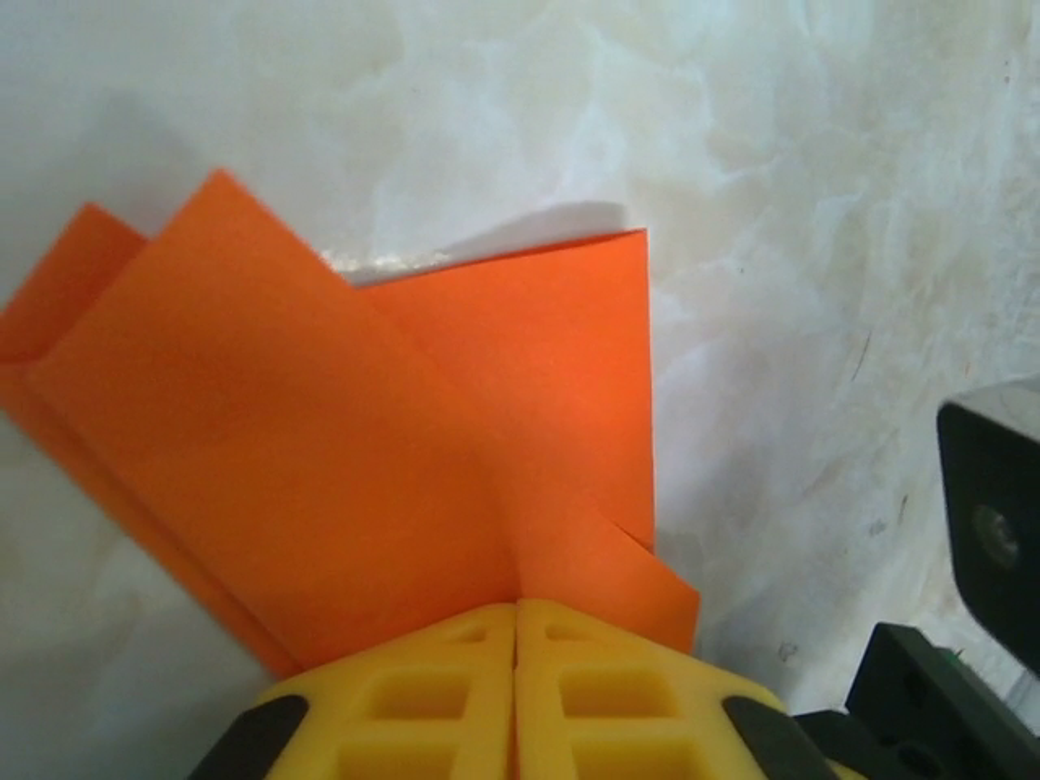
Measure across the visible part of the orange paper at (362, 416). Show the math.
True span: about 7.2 cm
Opposite edges: (37, 438), (633, 399)
Span in pixels = sqrt((633 - 37)^2 + (438 - 399)^2) = 597 px
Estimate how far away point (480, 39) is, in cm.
7.1
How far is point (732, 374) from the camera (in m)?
0.119
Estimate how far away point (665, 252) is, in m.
0.099
